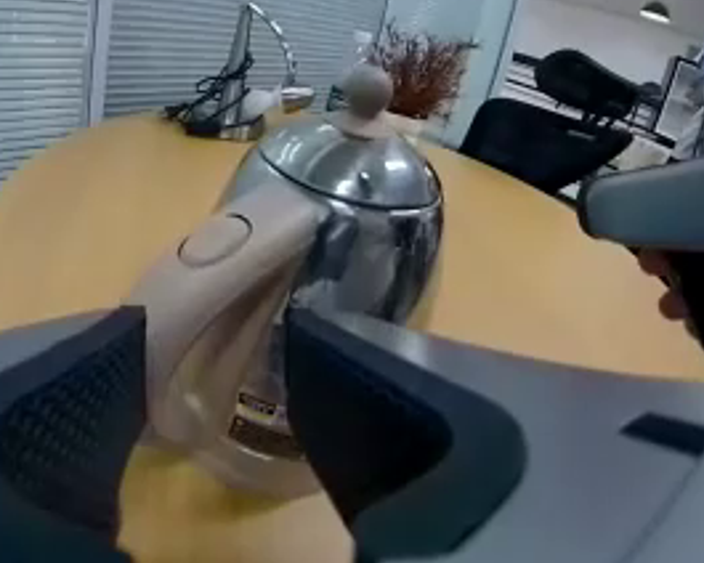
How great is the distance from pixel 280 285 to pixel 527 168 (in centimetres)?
109.9

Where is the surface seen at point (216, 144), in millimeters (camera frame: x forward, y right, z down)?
(618, -221, -221)

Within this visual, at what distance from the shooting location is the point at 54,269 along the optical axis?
11.50 inches

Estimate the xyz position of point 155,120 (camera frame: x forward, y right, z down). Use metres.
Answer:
(0.624, -0.350, -0.278)

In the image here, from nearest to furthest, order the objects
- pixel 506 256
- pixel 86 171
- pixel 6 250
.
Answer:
pixel 6 250 < pixel 86 171 < pixel 506 256

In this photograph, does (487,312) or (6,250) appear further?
(487,312)

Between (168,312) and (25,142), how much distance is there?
0.769m

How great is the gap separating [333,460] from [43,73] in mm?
800

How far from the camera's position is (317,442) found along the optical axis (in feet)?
0.348

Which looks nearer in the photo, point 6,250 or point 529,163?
point 6,250

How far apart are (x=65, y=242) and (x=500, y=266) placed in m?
0.519

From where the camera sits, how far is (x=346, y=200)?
14.4 centimetres

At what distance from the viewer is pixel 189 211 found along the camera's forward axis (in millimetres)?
440

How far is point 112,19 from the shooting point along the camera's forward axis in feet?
1.830

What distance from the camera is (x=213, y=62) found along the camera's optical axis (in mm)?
817

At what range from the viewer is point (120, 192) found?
41.9 centimetres

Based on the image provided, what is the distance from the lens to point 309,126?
14.9cm

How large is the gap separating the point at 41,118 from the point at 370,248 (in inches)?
30.72

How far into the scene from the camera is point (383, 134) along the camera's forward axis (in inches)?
6.38

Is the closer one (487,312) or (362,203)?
(362,203)

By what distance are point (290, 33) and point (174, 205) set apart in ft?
2.620

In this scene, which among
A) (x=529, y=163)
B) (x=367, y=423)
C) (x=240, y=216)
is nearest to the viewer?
(x=367, y=423)

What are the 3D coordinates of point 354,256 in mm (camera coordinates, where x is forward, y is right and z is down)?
(146, 1, -9)
